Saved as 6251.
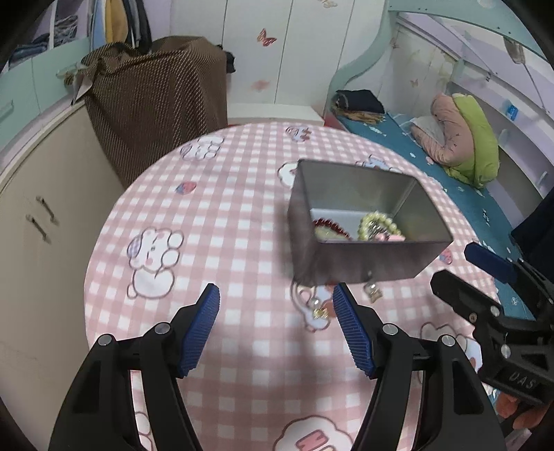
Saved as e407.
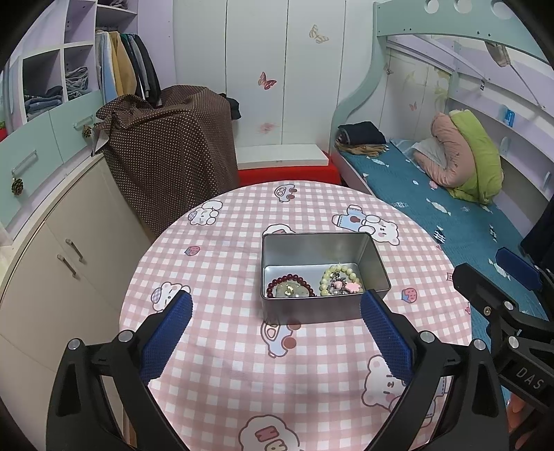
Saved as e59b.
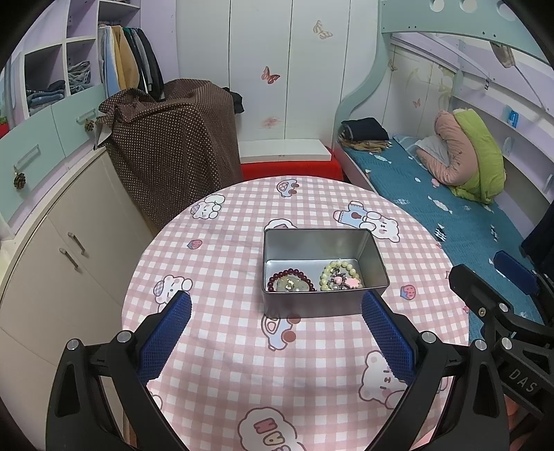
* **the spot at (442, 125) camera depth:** 102.9 centimeters
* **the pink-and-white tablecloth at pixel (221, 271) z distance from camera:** 31.0 centimeters
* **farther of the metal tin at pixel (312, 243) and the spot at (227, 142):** The spot at (227, 142)
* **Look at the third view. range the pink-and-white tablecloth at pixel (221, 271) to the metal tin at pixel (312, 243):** 13.9 centimeters
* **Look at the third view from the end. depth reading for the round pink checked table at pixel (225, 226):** 21.8 centimeters
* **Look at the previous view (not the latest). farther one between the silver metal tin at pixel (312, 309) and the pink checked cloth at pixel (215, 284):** The pink checked cloth
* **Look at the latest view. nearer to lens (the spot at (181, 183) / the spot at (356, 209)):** The spot at (356, 209)
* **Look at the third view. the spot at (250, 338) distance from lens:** 23.8 centimeters
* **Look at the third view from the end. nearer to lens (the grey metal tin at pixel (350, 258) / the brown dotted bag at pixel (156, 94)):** The grey metal tin
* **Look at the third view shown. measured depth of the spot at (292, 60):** 110.0 centimeters
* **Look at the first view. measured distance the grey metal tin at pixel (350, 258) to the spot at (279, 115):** 129.6 centimeters
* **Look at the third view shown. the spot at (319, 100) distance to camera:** 132.8 centimeters
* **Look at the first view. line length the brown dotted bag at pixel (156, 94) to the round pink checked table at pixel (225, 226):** 67.3 centimeters
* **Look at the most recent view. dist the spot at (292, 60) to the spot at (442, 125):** 113.1 centimeters
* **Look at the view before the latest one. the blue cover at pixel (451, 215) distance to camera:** 88.4 centimeters
